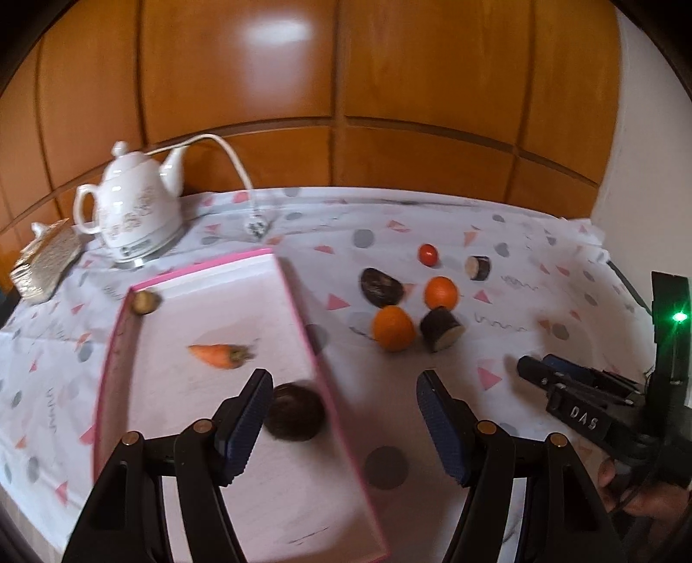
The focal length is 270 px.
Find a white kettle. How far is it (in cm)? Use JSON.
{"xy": [138, 218], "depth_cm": 28.8}
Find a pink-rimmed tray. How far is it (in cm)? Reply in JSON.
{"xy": [299, 503], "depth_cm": 13.2}
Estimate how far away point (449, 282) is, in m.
0.265
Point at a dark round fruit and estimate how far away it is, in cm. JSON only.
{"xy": [296, 415], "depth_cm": 15.7}
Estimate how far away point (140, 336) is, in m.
0.224
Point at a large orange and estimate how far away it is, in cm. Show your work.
Pixel: (392, 327)
Edges: (377, 313), (409, 345)
Size in the image = √((409 − 377)² + (345 − 313)²) = 45 px
True size ≈ 3.9 cm
Distance from the camera = focal length × true size ÷ size in the image = 270 × 3.9 ÷ 45 = 23.4 cm
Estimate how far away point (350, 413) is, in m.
0.183
